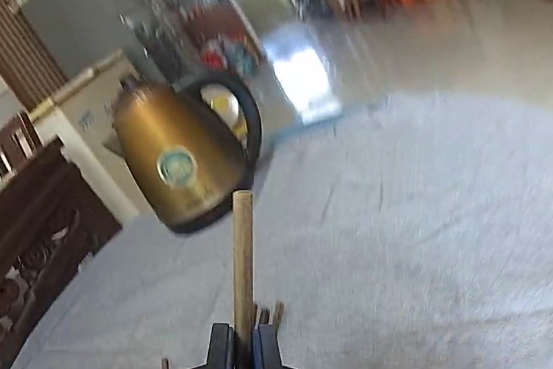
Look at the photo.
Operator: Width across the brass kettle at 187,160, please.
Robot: 0.201 meters
